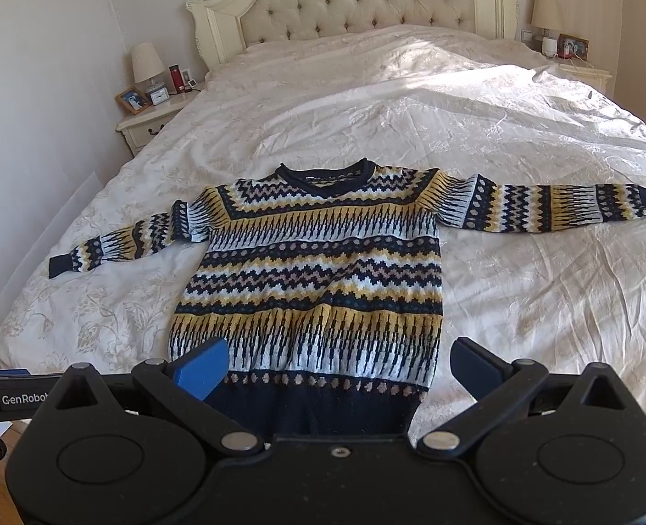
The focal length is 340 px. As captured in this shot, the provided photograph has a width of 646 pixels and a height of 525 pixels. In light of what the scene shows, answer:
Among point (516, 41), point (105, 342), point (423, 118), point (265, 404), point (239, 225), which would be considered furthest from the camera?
point (516, 41)

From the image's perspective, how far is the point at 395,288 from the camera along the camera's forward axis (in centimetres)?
36.6

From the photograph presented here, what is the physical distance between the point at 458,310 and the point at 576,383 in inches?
12.06

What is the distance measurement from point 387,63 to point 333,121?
2.117 ft

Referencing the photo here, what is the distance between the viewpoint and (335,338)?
13.05 inches

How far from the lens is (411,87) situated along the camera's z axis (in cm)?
99.6

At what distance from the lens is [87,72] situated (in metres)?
1.372

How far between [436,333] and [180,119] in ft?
4.011

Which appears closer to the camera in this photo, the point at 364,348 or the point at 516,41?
the point at 364,348

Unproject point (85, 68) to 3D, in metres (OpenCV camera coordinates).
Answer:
(-1.368, -1.091, 1.349)

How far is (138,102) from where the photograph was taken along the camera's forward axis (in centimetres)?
169.5

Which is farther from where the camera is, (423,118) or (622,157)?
(423,118)

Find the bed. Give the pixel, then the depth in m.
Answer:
(521, 113), 0.774 m

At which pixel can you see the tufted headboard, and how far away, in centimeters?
[361, 2], 143.2 centimeters

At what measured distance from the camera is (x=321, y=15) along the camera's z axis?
1.496 m

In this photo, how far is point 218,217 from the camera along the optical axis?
1.937 feet

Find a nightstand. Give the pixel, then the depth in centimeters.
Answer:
(150,121), 166.3 centimeters

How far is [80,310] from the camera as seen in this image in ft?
1.593

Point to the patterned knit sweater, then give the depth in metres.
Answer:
(310, 273), 0.427 metres

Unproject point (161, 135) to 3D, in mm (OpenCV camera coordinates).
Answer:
(-575, -446, 1051)

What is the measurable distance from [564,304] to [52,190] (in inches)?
74.16
